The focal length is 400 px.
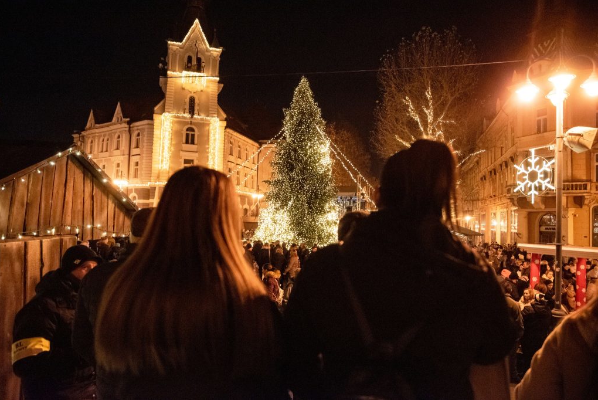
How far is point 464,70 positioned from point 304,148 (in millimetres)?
10774

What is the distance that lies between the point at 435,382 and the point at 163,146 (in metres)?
41.7

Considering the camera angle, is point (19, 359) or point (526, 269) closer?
point (19, 359)

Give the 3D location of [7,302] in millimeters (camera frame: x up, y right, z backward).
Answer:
(-1003, -2855, -3882)

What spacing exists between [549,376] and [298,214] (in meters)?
21.1

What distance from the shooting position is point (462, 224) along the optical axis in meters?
53.9

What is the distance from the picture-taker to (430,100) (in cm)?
2367

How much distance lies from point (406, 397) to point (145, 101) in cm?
5376

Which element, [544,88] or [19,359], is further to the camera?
[544,88]

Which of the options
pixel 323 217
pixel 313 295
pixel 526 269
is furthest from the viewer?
pixel 323 217

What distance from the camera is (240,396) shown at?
63.8 inches

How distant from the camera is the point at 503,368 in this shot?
169 centimetres

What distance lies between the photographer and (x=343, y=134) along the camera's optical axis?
1686 inches

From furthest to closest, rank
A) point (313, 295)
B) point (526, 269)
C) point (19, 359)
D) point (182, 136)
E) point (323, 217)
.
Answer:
point (182, 136), point (323, 217), point (526, 269), point (19, 359), point (313, 295)

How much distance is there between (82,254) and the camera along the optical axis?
327cm

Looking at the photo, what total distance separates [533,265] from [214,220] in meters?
12.4

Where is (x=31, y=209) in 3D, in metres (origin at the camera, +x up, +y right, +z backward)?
(-0.16, -4.77, -7.07)

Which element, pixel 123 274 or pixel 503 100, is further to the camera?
pixel 503 100

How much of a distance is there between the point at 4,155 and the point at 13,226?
1620 millimetres

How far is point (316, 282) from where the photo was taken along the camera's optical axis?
5.16ft

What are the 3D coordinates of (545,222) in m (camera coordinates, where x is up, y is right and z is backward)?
(-1.66, 18.16, -29.23)

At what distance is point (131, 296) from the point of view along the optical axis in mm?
1531

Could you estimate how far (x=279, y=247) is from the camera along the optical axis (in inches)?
609
